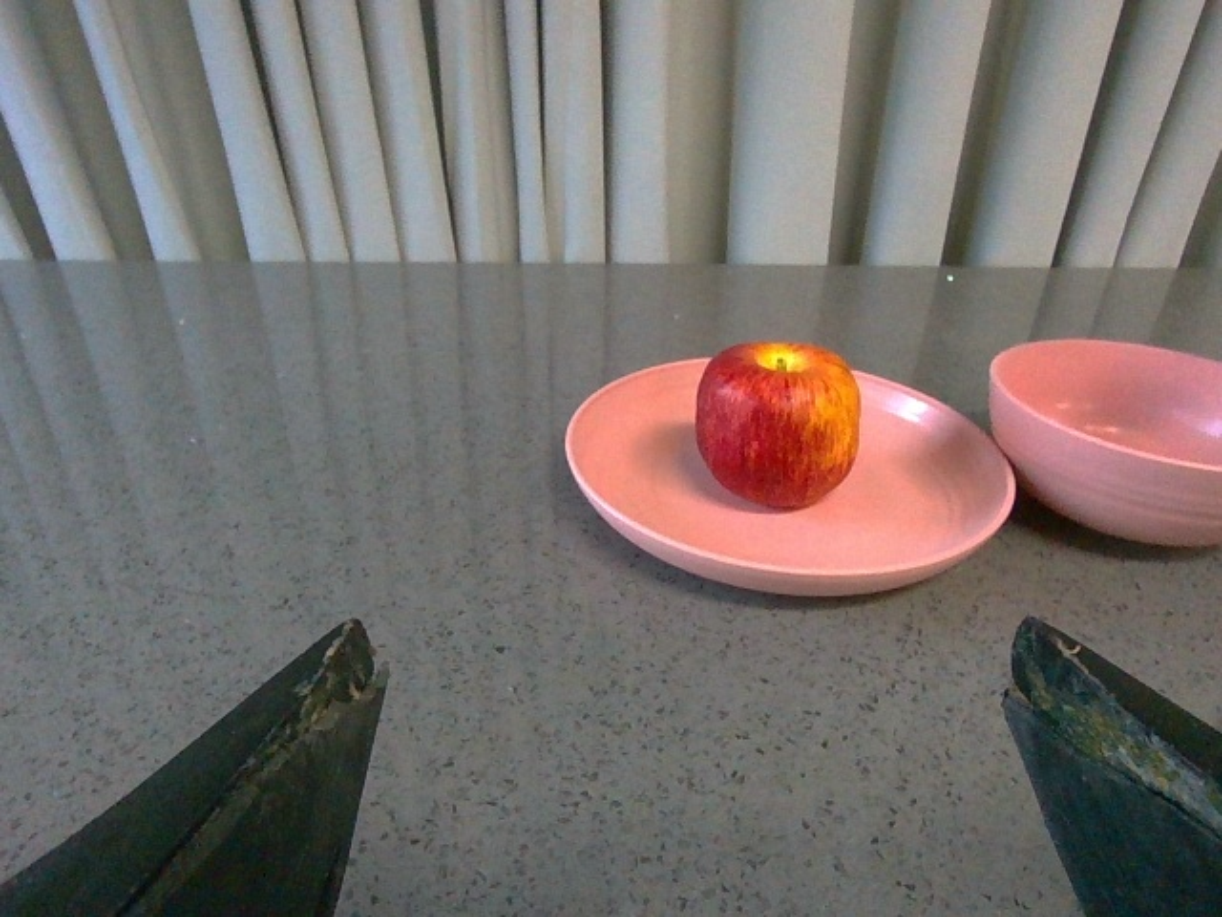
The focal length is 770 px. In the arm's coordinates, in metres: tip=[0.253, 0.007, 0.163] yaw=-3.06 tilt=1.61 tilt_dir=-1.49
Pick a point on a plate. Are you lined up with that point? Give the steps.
Plate: pixel (650, 478)
Spot straight below the gripper: below the picture
Offset right in the picture ~ 0.011 m
Offset up in the picture ~ 0.229 m
Picture right, in the arm's axes = (cos(yaw), sin(yaw)) = (cos(-3.06), sin(-3.06)) = (-0.997, -0.082)
Picture up, in the arm's axes = (-sin(yaw), cos(yaw)) = (0.082, -0.997)
Move = offset right * picture right + offset up * picture up = 0.011 * (-0.997, -0.082) + 0.229 * (0.082, -0.997) = (0.008, -0.229) m
Goal = tip + move = (0.253, 0.007) + (0.008, -0.229) = (0.261, -0.222) m
Length of the move = sqrt(0.008**2 + (-0.229)**2) = 0.229 m
Lined up (within 0.02 m)? 0.229 >= 0.02, so no
